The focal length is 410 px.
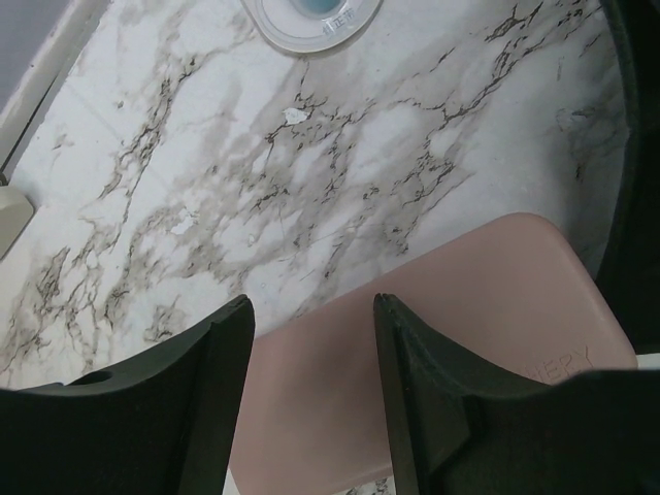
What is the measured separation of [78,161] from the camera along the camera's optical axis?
24.9 centimetres

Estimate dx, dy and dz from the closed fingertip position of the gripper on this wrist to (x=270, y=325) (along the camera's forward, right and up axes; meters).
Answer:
(0.058, -0.025, -0.019)

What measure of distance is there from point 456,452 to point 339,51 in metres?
0.185

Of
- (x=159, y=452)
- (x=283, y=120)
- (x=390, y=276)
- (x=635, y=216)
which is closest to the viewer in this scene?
(x=159, y=452)

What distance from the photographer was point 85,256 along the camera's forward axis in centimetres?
24.9

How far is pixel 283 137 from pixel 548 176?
0.123 metres

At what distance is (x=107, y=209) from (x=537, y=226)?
23.2cm

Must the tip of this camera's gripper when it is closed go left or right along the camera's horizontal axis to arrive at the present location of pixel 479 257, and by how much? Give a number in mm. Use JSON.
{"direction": "right", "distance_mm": 60}

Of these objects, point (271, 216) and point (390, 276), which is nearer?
point (390, 276)

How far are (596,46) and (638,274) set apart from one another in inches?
3.78

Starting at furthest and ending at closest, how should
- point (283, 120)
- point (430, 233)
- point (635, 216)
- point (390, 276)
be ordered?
1. point (283, 120)
2. point (430, 233)
3. point (390, 276)
4. point (635, 216)

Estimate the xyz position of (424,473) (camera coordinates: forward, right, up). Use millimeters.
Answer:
(77, 17, -42)

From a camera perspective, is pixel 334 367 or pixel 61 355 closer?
pixel 334 367

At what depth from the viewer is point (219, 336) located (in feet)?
0.338

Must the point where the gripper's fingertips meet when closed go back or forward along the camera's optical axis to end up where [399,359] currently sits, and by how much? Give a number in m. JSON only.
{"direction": "back", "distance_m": 0.049}

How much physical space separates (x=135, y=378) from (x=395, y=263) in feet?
0.433

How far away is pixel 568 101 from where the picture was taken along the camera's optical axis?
0.533 feet

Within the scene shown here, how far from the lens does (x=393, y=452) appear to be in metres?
0.110

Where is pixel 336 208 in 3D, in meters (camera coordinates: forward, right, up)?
(0.195, 0.001, 0.021)

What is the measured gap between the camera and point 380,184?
7.41 inches

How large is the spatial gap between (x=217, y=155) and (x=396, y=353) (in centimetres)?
15.9

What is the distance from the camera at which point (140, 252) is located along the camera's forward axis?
9.23 inches

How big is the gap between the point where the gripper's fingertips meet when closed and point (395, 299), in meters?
0.031

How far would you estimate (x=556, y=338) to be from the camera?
0.132 metres

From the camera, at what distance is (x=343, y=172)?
0.636 feet

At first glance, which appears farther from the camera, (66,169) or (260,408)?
(66,169)

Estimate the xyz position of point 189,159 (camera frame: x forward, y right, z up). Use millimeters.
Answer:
(222, -80, 52)
